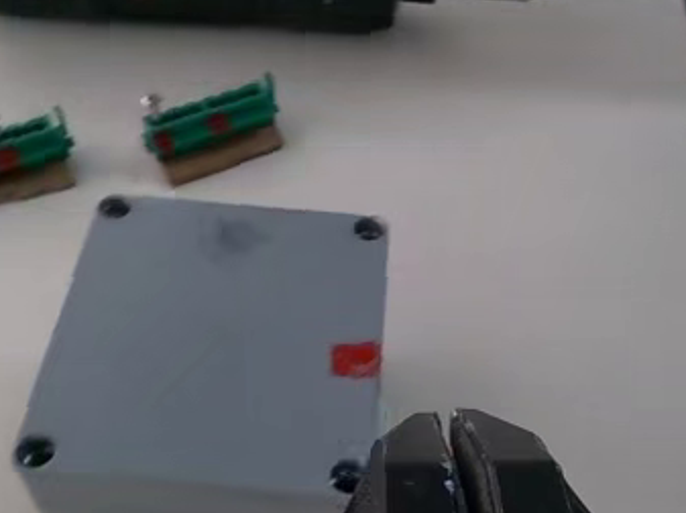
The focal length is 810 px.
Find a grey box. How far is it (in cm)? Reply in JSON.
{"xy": [204, 389], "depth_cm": 16.5}
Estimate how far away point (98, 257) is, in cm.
18.4
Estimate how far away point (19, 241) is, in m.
0.259
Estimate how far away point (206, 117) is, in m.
0.272
